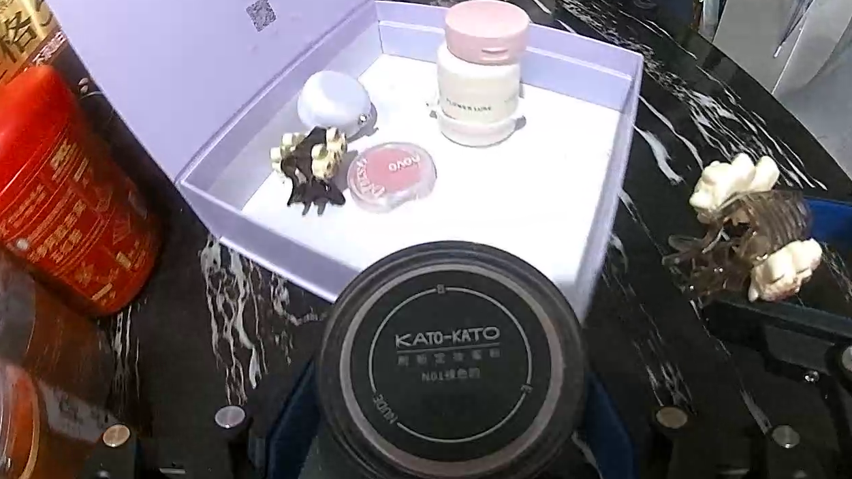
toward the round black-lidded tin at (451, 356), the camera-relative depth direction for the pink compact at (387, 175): closer
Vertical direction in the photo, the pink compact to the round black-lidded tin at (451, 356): down.
